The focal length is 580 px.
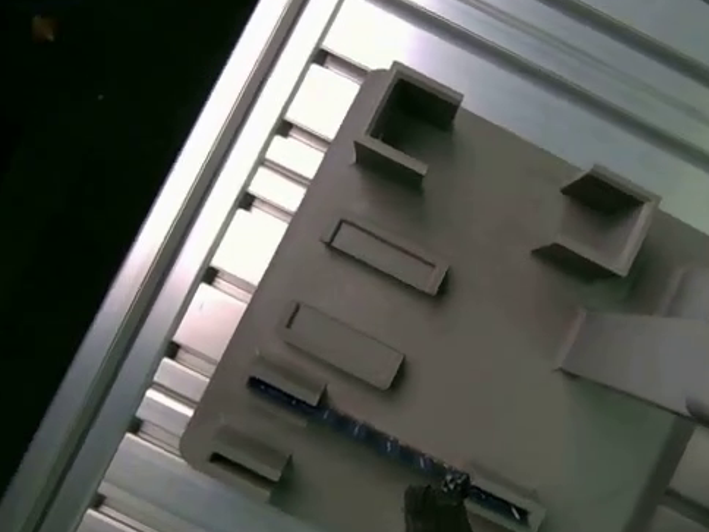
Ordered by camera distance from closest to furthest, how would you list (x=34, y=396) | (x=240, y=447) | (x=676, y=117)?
(x=240, y=447) < (x=676, y=117) < (x=34, y=396)

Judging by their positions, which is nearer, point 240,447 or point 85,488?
point 240,447

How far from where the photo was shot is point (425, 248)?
0.272 meters

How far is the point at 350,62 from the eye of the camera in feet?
0.936

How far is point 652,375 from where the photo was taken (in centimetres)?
17.0

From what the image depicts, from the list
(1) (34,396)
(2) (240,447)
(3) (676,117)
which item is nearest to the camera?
(2) (240,447)

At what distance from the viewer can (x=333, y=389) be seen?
10.70 inches

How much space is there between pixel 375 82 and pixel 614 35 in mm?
122

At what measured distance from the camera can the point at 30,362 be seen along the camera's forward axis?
41.06 inches

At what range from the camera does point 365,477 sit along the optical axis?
0.270 meters

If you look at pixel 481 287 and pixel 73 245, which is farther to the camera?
pixel 73 245

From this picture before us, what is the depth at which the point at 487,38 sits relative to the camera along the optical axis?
283 millimetres

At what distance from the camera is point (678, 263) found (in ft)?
0.882

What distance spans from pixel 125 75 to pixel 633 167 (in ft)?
3.314

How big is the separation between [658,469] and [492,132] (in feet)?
0.592

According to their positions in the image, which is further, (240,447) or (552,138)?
(552,138)

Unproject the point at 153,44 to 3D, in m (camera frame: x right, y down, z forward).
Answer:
(-0.362, -0.399, 1.075)

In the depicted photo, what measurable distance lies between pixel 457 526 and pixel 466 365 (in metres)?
0.138

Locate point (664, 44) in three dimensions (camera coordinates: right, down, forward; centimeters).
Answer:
(15.5, -11.1, 28.0)

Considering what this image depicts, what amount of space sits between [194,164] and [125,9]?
3.152ft

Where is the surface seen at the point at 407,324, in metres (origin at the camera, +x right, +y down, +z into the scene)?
(0.025, 0.027, 0.271)

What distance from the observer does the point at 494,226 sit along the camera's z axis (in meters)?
0.272

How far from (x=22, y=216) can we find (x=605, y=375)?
3.598ft
